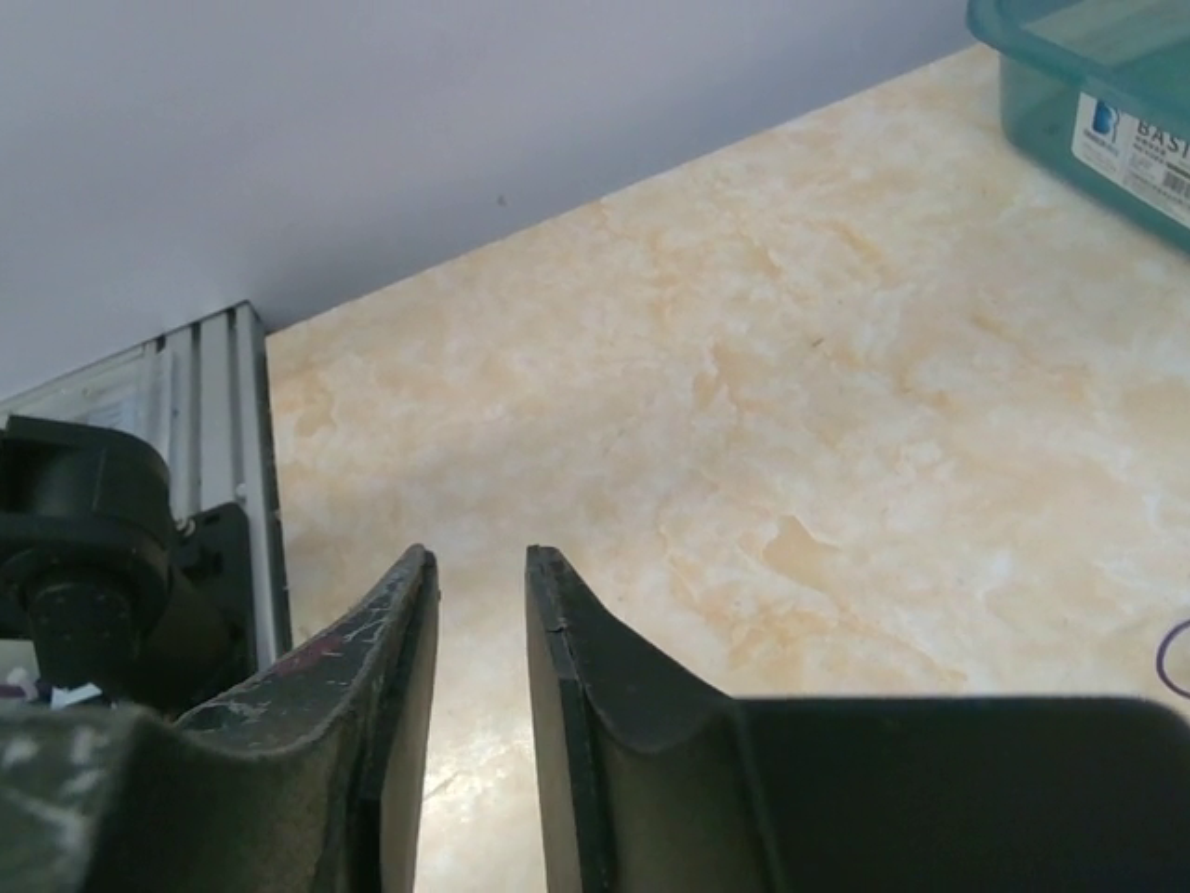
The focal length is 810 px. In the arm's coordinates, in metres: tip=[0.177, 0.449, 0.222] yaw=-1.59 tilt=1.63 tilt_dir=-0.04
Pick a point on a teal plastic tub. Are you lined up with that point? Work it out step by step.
Teal plastic tub: at (1088, 82)
Spot straight below the gripper: (636, 885)
Gap right in the image ≈ 0.276 m
Gap up in the image ≈ 0.313 m
Image right, in the arm's axes = (cos(yaw), sin(yaw)) = (cos(-1.59), sin(-1.59)) = (-0.019, -1.000)
Image up, in the arm's axes = (-sin(yaw), cos(yaw)) = (1.000, -0.019)
Move = gap right * image right + gap up * image up = 0.276 * (-0.019, -1.000) + 0.313 * (1.000, -0.019) = (0.308, -0.282) m
Target = tip + move = (0.177, 0.449) + (0.308, -0.282) = (0.485, 0.167) m
Length of the move = sqrt(0.308^2 + (-0.282)^2) = 0.418 m
Lined up (within 0.02 m)? 0.418 >= 0.02, so no
